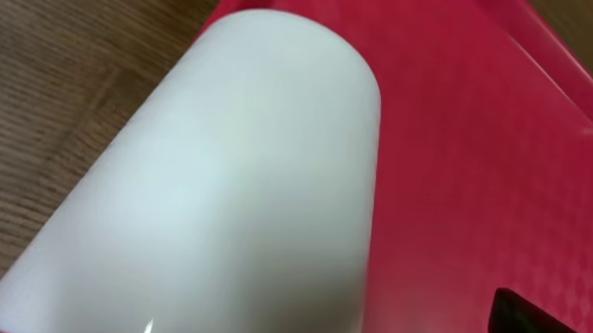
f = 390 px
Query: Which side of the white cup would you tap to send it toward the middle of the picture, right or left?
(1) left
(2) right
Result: 1
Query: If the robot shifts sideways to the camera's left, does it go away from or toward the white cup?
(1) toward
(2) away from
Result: 1
